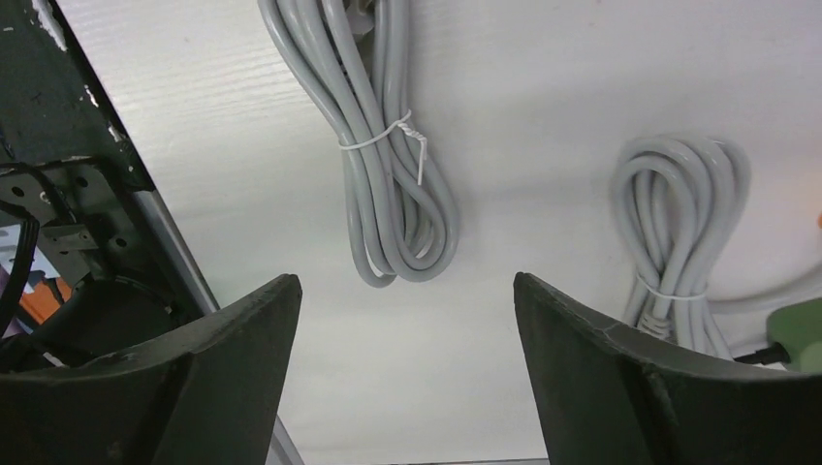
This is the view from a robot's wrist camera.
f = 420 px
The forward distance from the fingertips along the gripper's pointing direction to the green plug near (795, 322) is 0.035 m.
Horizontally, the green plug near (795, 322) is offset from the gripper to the right.
